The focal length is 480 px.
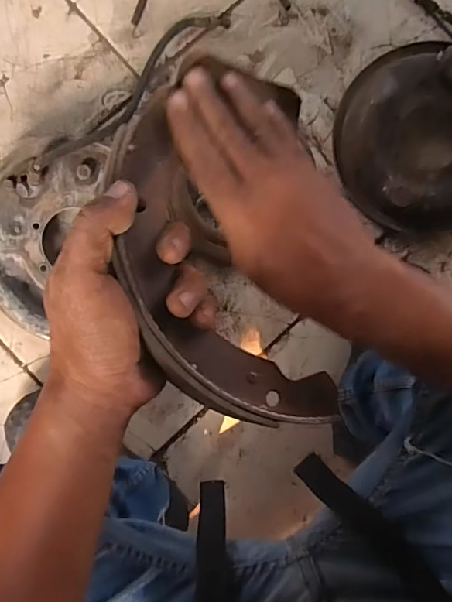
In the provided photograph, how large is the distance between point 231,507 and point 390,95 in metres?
0.63

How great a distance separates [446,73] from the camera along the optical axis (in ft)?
2.18

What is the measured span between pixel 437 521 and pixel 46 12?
78.6cm

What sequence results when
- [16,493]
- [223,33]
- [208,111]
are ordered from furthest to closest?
[223,33], [208,111], [16,493]

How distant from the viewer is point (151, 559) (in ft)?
1.21

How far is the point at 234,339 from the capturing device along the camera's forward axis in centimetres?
71.1

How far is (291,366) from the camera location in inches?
28.33

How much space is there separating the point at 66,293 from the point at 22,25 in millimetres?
646

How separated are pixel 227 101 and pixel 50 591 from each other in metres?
0.29

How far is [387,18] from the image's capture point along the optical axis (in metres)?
0.73

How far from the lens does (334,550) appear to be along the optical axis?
0.38 m

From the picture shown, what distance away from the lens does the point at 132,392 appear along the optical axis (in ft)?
0.86

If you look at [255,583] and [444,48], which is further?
[444,48]

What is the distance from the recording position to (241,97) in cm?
30.0

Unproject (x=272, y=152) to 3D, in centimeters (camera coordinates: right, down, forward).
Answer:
(2.7, -8.8, 28.7)

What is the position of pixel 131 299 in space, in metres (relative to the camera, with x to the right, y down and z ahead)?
(-0.049, -0.001, 0.250)

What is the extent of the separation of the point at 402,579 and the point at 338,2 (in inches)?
29.77

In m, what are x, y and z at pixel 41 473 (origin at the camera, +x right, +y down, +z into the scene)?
(-0.092, 0.086, 0.242)

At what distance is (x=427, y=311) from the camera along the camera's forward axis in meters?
0.26

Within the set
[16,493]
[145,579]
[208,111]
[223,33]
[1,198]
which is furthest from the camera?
[223,33]

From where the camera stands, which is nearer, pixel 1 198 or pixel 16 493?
pixel 16 493

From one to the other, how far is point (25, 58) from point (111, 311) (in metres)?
0.63

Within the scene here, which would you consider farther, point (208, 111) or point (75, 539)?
point (208, 111)
